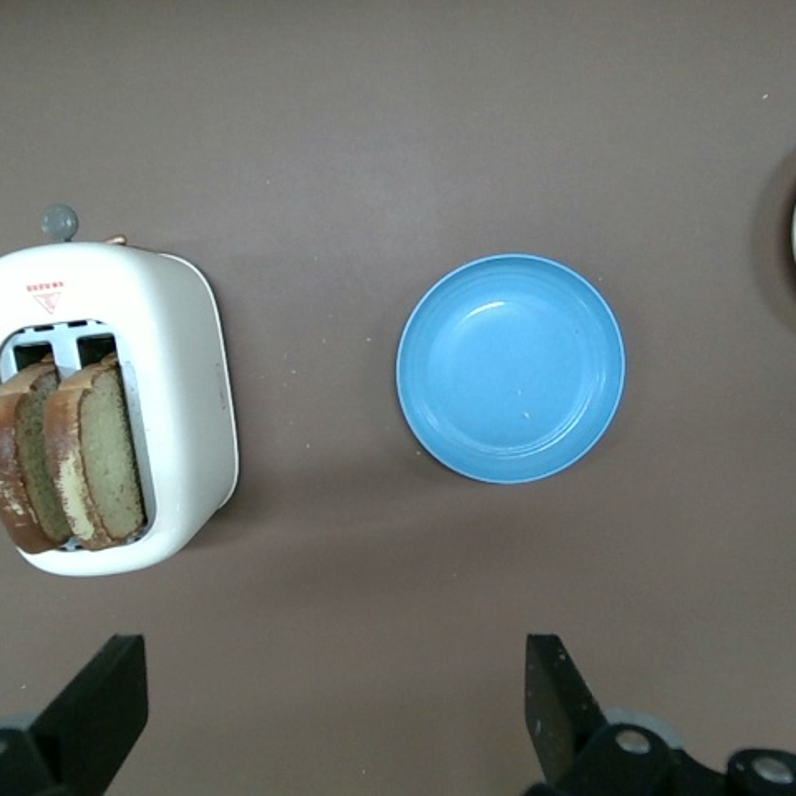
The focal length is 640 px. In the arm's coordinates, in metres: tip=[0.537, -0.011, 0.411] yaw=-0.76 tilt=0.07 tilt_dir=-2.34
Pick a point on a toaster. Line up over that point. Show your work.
Toaster: at (77, 302)
Spot straight below the gripper: (367, 398)
Error right in the image ≈ -0.178 m
Error up in the image ≈ 0.090 m
Image right, in the arm's axes = (cos(yaw), sin(yaw)) = (cos(-0.76), sin(-0.76)) = (0.725, -0.689)
Image up, in the arm's axes = (-sin(yaw), cos(yaw)) = (0.689, 0.725)
Move = error right * image right + error up * image up = -0.178 * (0.725, -0.689) + 0.090 * (0.689, 0.725) = (-0.067, 0.188) m
Goal = tip + move = (0.537, -0.011) + (-0.067, 0.188) = (0.470, 0.177) m
Distance to move = sqrt((-0.067)^2 + 0.188^2) = 0.200 m
Lined up already (within 0.02 m)? 0.200 >= 0.02, so no
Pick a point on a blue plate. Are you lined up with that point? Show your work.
Blue plate: at (511, 349)
Spot straight below the gripper: (367, 398)
Error right in the image ≈ 0.128 m
Error up in the image ≈ 0.042 m
Image right, in the arm's axes = (cos(yaw), sin(yaw)) = (cos(-0.76), sin(-0.76)) = (0.725, -0.689)
Image up, in the arm's axes = (-sin(yaw), cos(yaw)) = (0.689, 0.725)
Move = error right * image right + error up * image up = 0.128 * (0.725, -0.689) + 0.042 * (0.689, 0.725) = (0.122, -0.058) m
Goal = tip + move = (0.537, -0.011) + (0.122, -0.058) = (0.659, -0.069) m
Distance to move = sqrt(0.122^2 + (-0.058)^2) = 0.135 m
Lined up (within 0.02 m)? 0.135 >= 0.02, so no
